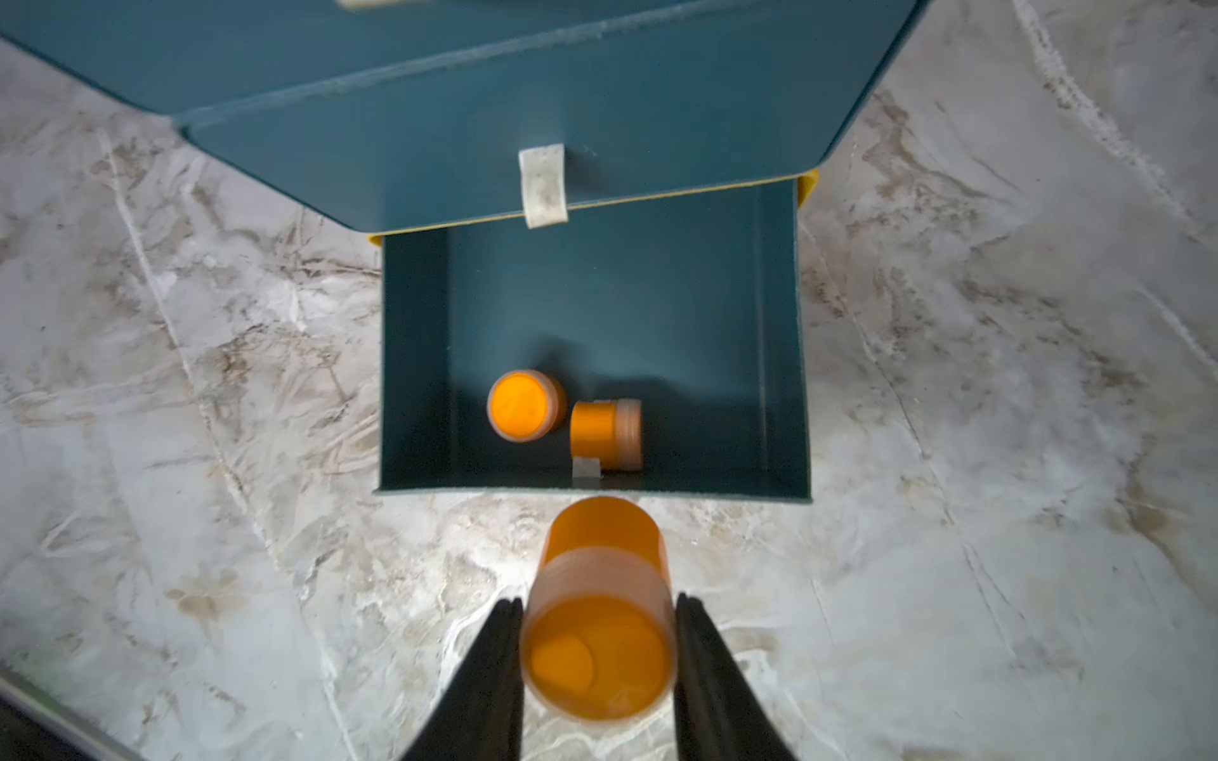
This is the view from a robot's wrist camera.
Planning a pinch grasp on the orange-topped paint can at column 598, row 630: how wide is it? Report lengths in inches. 1.1
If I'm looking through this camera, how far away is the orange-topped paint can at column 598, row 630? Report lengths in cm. 7.7
